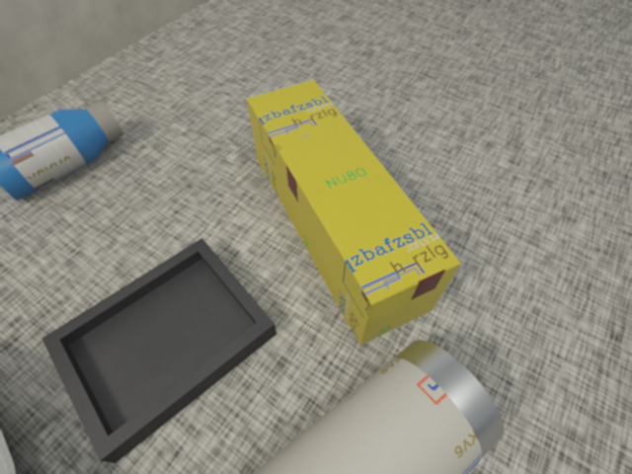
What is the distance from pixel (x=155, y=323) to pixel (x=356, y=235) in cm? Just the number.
13.2

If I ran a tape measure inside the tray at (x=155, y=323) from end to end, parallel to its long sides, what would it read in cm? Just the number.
9.0

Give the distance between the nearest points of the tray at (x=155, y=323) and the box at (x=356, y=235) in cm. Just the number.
4.2

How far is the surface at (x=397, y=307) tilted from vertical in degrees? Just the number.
0

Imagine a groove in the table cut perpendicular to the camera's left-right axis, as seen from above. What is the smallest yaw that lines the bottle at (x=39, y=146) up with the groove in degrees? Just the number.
46

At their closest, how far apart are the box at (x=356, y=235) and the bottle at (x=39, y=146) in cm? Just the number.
11.0

